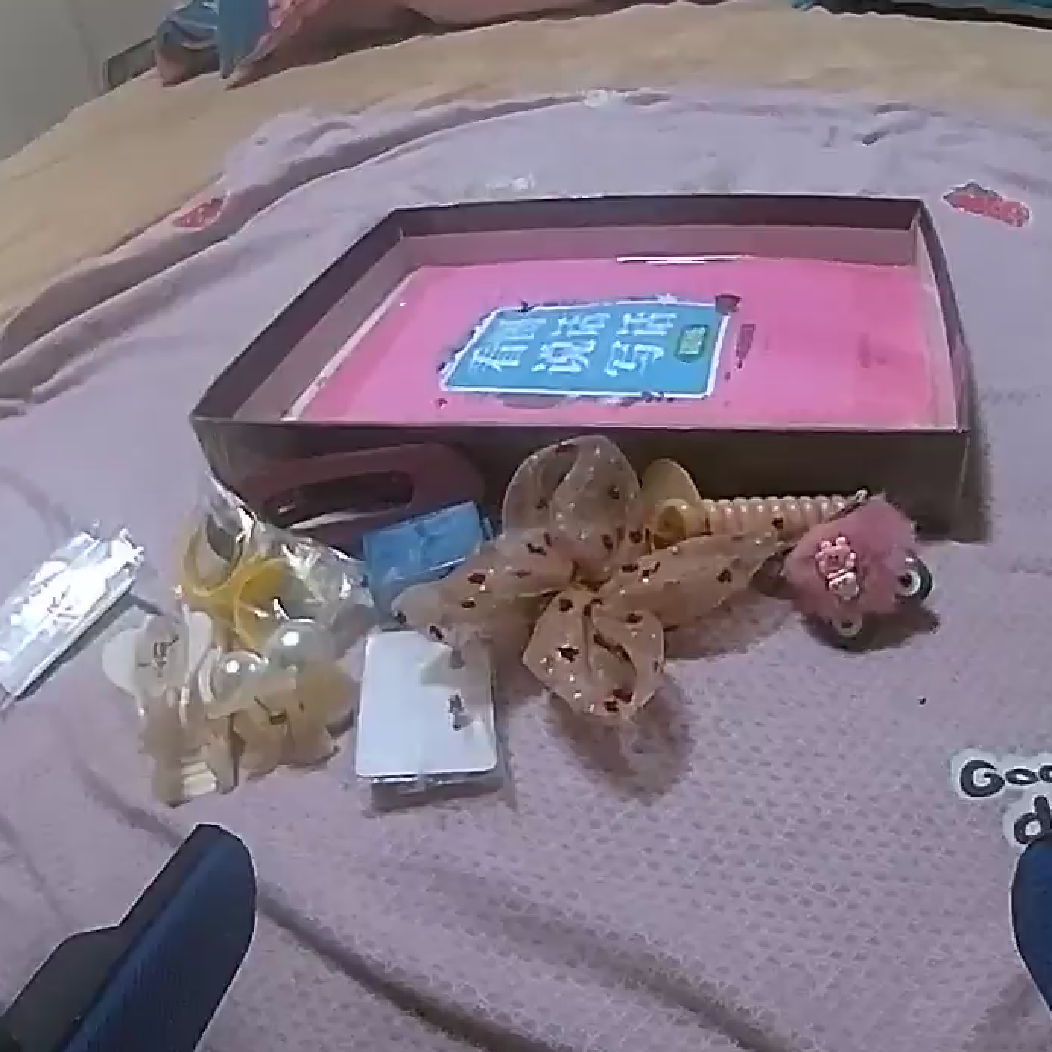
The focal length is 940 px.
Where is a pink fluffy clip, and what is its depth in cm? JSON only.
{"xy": [850, 573], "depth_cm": 27.1}
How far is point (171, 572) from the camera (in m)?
0.341
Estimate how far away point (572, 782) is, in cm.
25.5
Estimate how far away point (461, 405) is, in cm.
40.1
